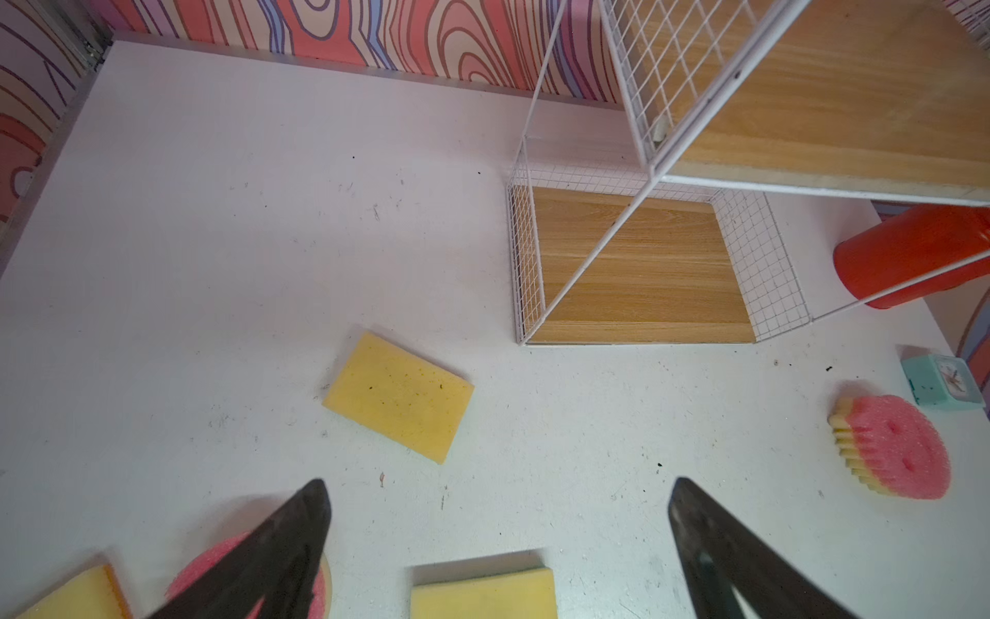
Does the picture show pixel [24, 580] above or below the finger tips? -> below
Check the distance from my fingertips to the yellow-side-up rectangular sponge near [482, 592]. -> 23.4 centimeters
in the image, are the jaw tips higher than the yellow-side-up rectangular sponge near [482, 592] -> yes
